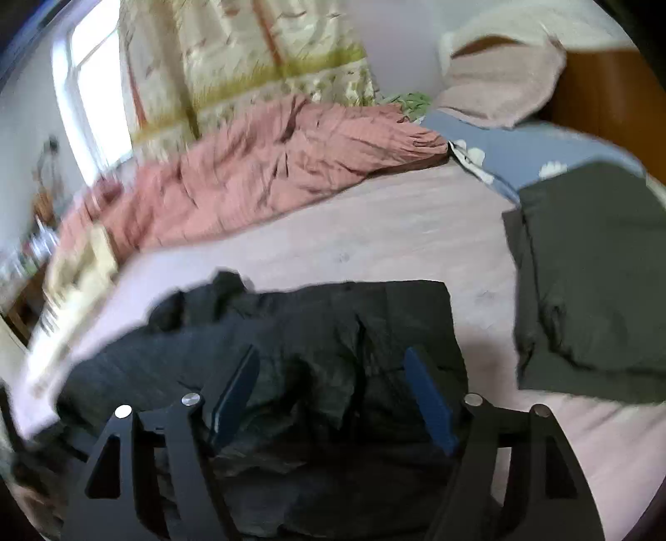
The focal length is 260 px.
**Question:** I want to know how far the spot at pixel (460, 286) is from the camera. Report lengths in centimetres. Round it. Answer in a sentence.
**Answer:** The distance between the lens and the spot at pixel (460, 286) is 24 cm.

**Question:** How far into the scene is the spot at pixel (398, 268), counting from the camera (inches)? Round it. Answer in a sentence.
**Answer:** From the viewpoint of this photo, the spot at pixel (398, 268) is 11 in away.

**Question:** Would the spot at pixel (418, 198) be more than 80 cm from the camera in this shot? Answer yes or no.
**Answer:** no

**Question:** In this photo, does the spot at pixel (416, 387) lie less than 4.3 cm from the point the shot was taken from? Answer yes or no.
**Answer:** no

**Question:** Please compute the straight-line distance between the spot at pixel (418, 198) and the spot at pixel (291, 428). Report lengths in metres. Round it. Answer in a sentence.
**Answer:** As the crow flies, the spot at pixel (418, 198) to the spot at pixel (291, 428) is 0.38 m.

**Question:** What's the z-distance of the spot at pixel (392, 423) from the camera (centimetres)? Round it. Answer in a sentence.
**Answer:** The z-distance from the camera to the spot at pixel (392, 423) is 15 cm.

